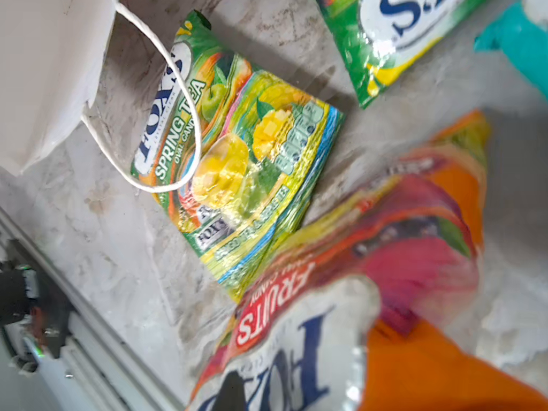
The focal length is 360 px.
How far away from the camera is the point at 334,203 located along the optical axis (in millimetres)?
208

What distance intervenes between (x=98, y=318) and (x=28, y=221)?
0.715ft

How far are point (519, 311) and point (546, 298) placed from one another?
1.1cm

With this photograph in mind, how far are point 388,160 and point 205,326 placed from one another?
0.591ft

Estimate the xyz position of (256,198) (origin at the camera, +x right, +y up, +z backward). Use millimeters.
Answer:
(-11, 4, -220)

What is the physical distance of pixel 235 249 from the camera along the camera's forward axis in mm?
230

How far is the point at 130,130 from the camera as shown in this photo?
338mm

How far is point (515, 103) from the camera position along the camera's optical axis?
153mm

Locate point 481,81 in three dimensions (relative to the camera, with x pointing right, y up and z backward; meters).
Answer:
(0.094, 0.053, -0.160)

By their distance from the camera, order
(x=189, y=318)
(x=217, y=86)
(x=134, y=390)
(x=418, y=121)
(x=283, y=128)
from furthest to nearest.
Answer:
1. (x=134, y=390)
2. (x=189, y=318)
3. (x=217, y=86)
4. (x=283, y=128)
5. (x=418, y=121)

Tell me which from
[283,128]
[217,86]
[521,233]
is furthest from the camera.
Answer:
[217,86]

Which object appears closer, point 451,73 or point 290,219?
point 451,73

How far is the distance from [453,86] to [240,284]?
158 millimetres

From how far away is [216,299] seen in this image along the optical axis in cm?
27.1

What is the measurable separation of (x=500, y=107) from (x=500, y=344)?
0.097 m

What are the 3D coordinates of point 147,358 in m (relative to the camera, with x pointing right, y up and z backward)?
(-0.112, -0.127, -0.328)

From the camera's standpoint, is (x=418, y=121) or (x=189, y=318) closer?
(x=418, y=121)

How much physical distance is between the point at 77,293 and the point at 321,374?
416 millimetres

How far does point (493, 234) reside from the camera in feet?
0.526

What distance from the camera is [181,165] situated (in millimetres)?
240

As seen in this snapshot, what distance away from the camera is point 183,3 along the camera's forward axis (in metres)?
0.286

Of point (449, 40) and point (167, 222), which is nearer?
point (449, 40)

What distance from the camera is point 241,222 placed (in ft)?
0.748
